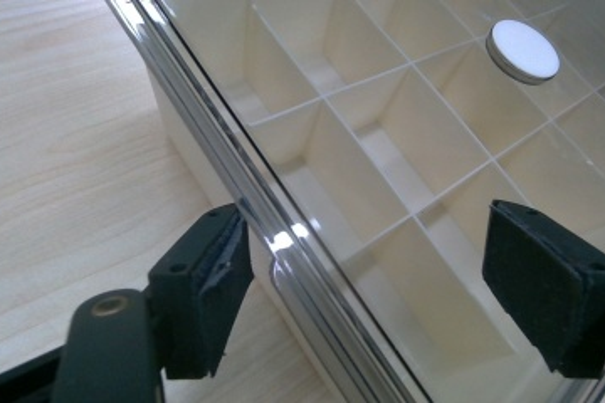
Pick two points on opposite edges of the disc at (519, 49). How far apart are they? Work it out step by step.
Real span ~ 3.5 cm
Edges: (494, 24), (549, 79)
Span in pixels = sqrt((549 - 494)**2 + (79 - 24)**2) = 78 px
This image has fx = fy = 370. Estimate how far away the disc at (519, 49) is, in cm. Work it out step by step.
Distance from the camera = focal length * real span / span in pixels = 370 * 3.5 / 78 = 16.6 cm
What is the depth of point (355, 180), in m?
0.168
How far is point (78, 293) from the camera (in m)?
0.145
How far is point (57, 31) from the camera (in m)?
0.190
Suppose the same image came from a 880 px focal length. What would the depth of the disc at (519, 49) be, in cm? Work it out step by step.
Distance from the camera = focal length * real span / span in pixels = 880 * 3.5 / 78 = 39.5 cm
